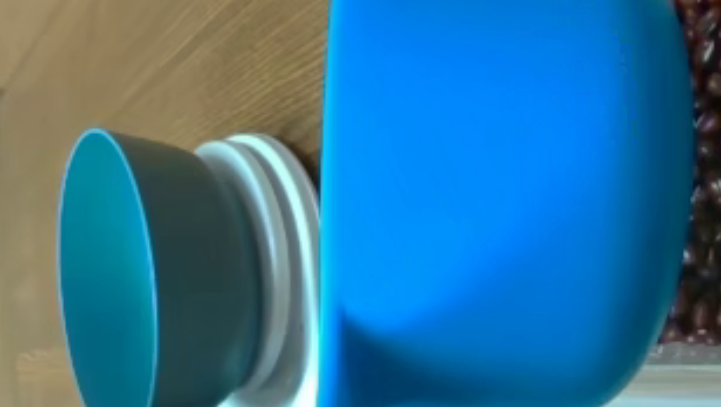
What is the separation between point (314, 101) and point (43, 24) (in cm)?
60.0

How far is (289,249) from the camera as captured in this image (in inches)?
14.89

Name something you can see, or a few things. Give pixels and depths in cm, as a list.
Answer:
- scoop (499, 176): 9.5 cm

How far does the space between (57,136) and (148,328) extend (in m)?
0.464

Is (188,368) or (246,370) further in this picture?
(246,370)

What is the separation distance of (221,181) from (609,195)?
1.009 ft

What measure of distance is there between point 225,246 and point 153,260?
41 millimetres

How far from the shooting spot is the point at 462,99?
0.312ft

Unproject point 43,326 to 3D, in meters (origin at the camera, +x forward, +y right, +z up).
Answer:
(0.917, -0.393, -0.152)

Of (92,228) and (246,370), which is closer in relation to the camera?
(246,370)

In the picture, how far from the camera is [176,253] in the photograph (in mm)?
331

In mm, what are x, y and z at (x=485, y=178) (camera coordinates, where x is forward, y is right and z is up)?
(95, 15, 3)

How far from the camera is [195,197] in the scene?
1.169ft

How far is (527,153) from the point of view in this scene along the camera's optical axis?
9.5 cm

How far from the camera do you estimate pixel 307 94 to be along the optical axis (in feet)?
1.369

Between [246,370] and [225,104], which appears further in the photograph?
[225,104]

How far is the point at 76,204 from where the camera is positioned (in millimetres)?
446

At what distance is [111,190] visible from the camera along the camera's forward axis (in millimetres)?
447
